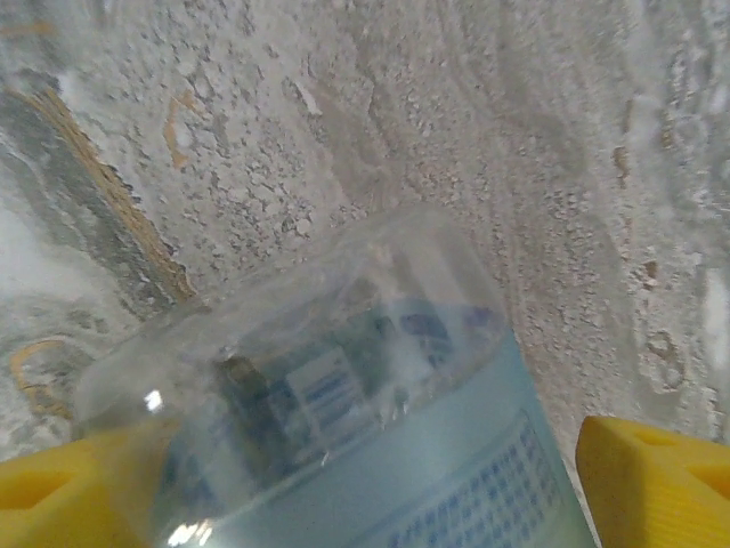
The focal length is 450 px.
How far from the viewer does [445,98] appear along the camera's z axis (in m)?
0.11

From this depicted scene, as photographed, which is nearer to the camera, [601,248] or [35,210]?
[35,210]

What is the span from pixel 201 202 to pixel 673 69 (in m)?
0.14

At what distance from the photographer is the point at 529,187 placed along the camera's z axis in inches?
4.80

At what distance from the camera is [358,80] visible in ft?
0.35

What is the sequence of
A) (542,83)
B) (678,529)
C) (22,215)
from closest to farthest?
(678,529)
(22,215)
(542,83)

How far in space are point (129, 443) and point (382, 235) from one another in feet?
0.22

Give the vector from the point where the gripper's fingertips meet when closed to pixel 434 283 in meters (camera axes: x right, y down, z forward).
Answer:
(0.014, -0.033, 0.018)

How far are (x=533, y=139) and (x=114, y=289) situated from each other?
0.11 meters

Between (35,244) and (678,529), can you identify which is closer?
(678,529)

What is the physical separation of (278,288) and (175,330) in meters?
0.02

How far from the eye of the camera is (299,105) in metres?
0.10

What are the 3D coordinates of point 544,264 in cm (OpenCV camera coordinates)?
(4.9, -0.3, 12.5)

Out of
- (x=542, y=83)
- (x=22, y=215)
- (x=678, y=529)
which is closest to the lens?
(x=678, y=529)

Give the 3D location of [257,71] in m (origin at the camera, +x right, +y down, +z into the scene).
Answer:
(-0.025, -0.046, 0.100)

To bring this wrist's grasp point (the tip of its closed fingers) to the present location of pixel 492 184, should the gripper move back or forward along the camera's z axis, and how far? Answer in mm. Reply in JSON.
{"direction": "forward", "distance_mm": 26}

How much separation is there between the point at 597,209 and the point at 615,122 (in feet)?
0.09

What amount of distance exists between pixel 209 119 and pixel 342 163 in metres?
0.03

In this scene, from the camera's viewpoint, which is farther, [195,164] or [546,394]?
[546,394]

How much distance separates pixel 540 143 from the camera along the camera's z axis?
0.12 metres

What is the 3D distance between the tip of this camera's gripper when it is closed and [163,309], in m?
0.05

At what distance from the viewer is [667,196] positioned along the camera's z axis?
5.38 inches

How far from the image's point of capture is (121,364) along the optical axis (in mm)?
94

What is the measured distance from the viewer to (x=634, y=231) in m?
0.13

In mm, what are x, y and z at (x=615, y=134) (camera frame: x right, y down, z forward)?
(72, -41, 130)

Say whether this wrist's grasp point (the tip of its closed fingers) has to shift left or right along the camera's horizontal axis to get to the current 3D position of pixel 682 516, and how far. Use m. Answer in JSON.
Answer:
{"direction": "right", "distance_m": 0.042}

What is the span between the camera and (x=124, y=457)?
7.7 cm
